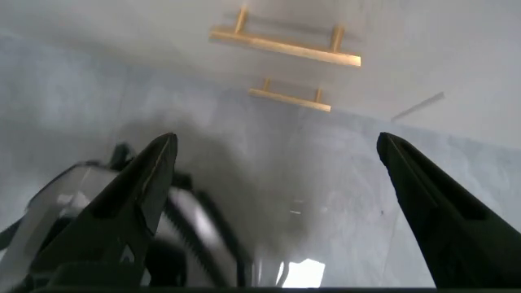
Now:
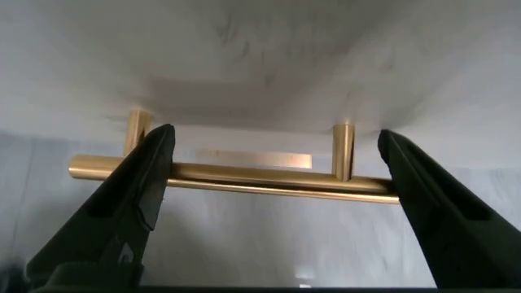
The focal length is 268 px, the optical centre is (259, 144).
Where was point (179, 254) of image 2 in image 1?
[223, 174]
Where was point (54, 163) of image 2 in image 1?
[145, 92]
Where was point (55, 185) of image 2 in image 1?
[144, 108]
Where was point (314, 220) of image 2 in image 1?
[330, 168]
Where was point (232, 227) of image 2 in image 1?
[265, 161]
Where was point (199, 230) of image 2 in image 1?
[240, 159]
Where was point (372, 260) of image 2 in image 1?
[371, 209]
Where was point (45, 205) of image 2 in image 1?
[135, 122]
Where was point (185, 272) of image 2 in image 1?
[225, 188]
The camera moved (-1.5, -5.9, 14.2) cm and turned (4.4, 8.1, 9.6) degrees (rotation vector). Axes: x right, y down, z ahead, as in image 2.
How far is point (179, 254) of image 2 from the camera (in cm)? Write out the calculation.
Match in image 1: (223, 174)
Lens distortion: small
Without the rotation = (223, 174) rotated by (-4.4, -8.1, -9.6) degrees = (190, 205)
Shift in y = 205 − 254 = -49 px
Pixels from centre = 205 − 144 = 61 px
Depth = (focal length × move down − pixels from centre × move ahead) ÷ shift = (268 × (-5.9) − 61 × 14.2) ÷ (-49) = (-1581.2 − 866.2) ÷ (-49) = -2447.4 ÷ (-49) = 49.9 cm
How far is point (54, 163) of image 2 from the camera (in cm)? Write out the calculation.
Match in image 1: (145, 92)
Lens distortion: small
Without the rotation = (145, 92) rotated by (-4.4, -8.1, -9.6) degrees = (93, 134)
Shift in x = 93 − 54 = 39 px
Pixels from centre = 93 − 259 = -166 px
Depth = (focal length × move right − pixels from centre × move ahead) ÷ shift = (268 × (-1.5) − (-166) × 14.2) ÷ 39 = (-402 − (-2357.2)) ÷ 39 = 1955.2 ÷ 39 = 50.1 cm
